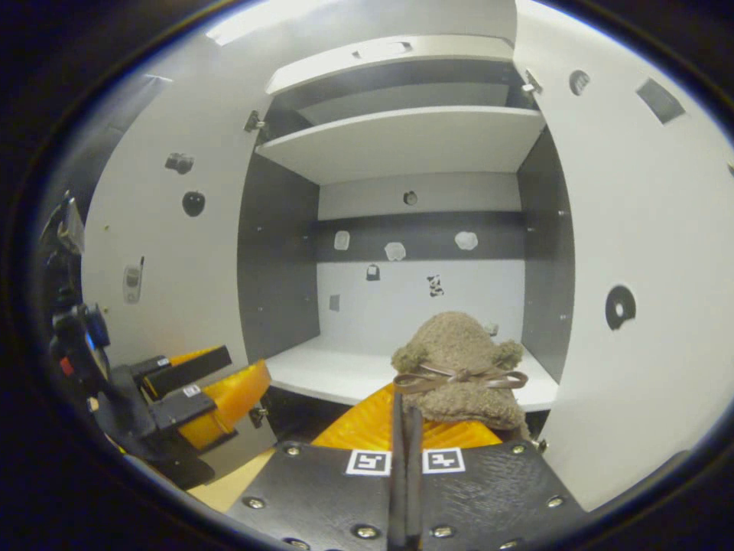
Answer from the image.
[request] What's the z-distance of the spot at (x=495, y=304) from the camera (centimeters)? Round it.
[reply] 48
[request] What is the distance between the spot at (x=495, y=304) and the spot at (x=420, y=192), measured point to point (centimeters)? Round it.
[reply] 34
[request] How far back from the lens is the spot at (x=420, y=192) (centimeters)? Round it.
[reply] 53
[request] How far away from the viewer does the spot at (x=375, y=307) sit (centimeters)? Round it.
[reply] 58
